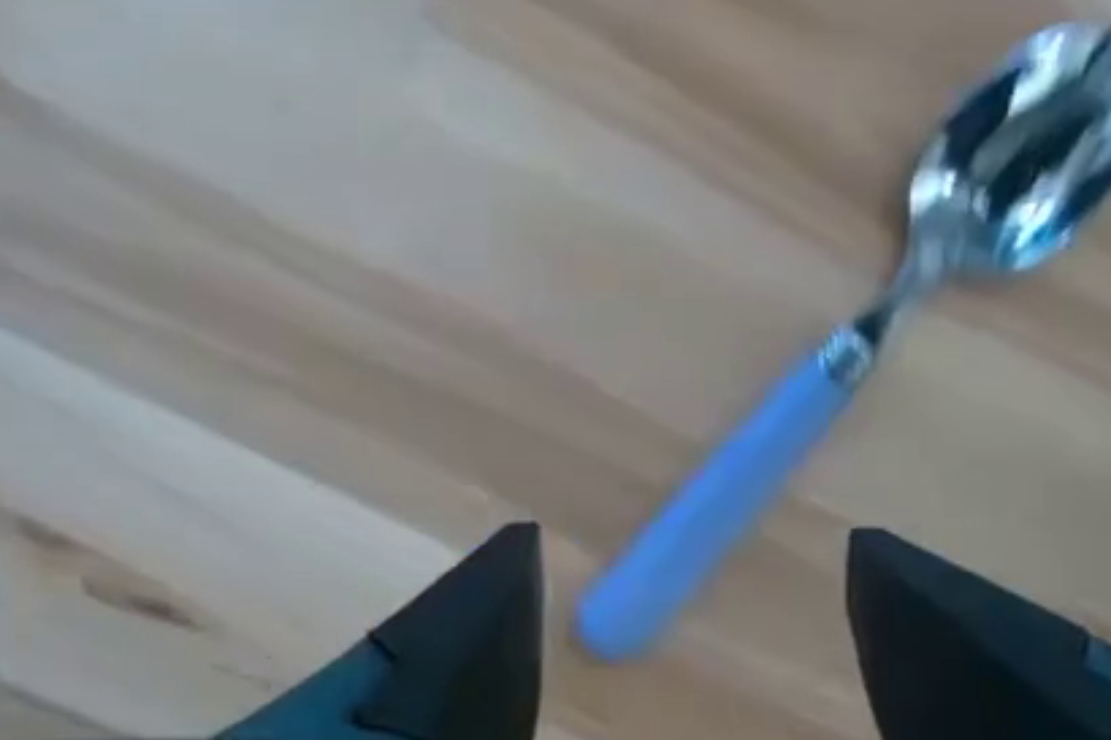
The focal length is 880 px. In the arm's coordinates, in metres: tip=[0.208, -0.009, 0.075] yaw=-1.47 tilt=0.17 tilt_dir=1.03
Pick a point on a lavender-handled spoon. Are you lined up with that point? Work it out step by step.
Lavender-handled spoon: at (770, 443)
Where the gripper would land: (738, 391)
Offset right in the image ≈ 0.007 m
Offset up in the image ≈ -0.010 m
Image right, in the arm's axes = (cos(yaw), sin(yaw)) = (cos(-1.47), sin(-1.47)) = (0.101, -0.995)
Image up, in the arm's axes = (-sin(yaw), cos(yaw)) = (0.995, 0.101)
Move = offset right × image right + offset up × image up = 0.007 × (0.101, -0.995) + (-0.010) × (0.995, 0.101) = (-0.009, -0.008) m
Target = tip + move = (0.208, -0.009) + (-0.009, -0.008) = (0.199, -0.017) m
Length of the move = √((-0.009)² + (-0.008)²) = 0.012 m
Lined up (within 0.02 m)? 0.012 < 0.02, so yes
